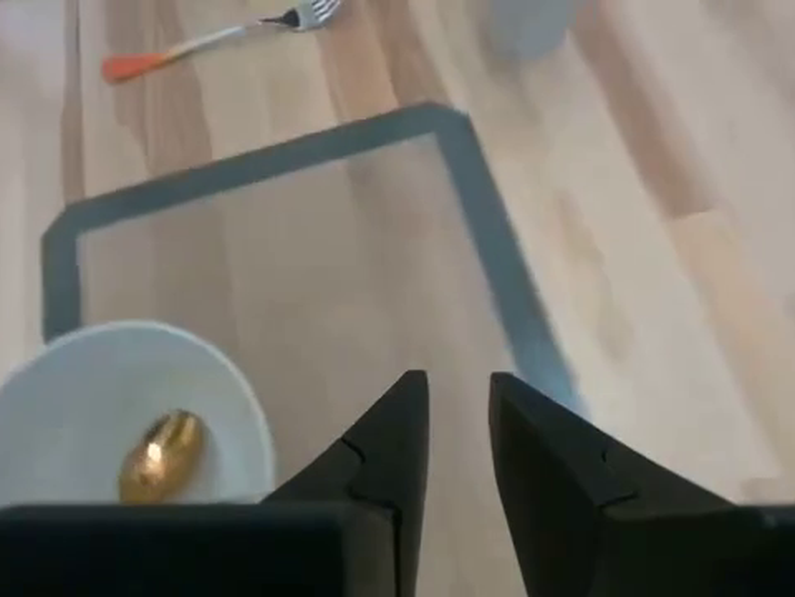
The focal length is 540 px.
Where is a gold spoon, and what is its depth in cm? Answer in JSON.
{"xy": [159, 466], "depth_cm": 28.3}
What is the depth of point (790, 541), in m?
0.035
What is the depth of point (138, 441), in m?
0.298
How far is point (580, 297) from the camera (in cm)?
30.5
